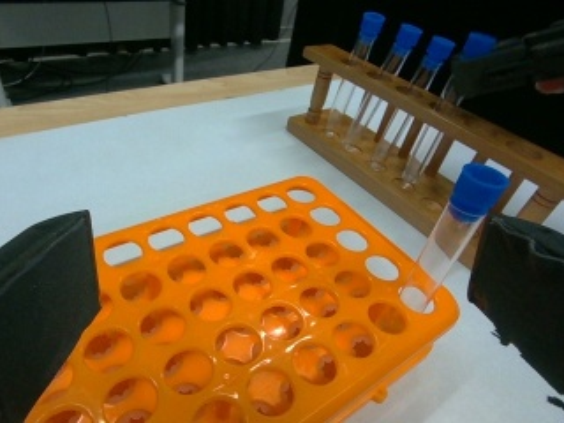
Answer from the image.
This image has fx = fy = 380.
Input: Pulling a blind down over this picture from the top, which disappears first: the blue-capped tube at column 409, row 34 or the blue cap at column 482, row 184? Answer in JSON.
Output: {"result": "the blue-capped tube"}
Input: If I push the blue cap at column 482, row 184 from its right side, will it move away from the centre or toward the centre of the photo? Answer in JSON.
Output: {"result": "toward the centre"}
